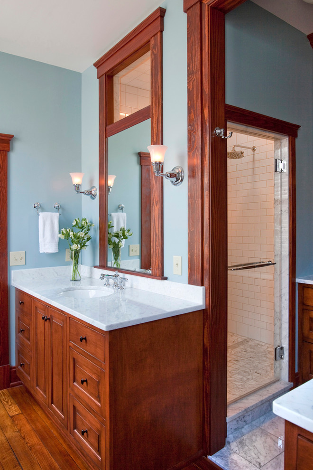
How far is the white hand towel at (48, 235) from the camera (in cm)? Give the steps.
Opposite edges: (48, 212), (48, 253)
True span ≈ 37.7 cm
Span in pixels = 253 - 212 = 41 px
Focal length ≈ 330 px
Distance = focal length · true span / span in pixels = 330 · 37.7 / 41 = 303.4 cm
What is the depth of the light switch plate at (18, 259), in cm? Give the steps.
Opposite edges: (9, 258), (25, 258)
True span ≈ 14.4 cm
Span in pixels = 25 - 9 = 16 px
Distance = focal length · true span / span in pixels = 330 · 14.4 / 16 = 297.0 cm
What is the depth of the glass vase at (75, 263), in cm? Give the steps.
Opposite edges: (76, 249), (75, 280)
True span ≈ 27.8 cm
Span in pixels = √((76 - 75)² + (280 - 249)²) = 31 px
Distance = focal length · true span / span in pixels = 330 · 27.8 / 31 = 295.9 cm
